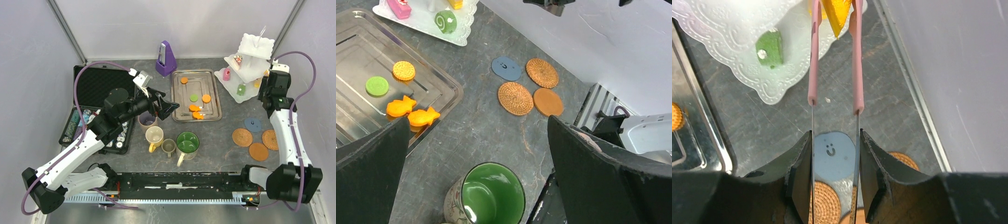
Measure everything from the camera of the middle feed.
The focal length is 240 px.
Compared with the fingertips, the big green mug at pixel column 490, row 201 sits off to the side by 2.0 centimeters to the right.
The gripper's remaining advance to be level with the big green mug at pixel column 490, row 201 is 4.1 centimeters.
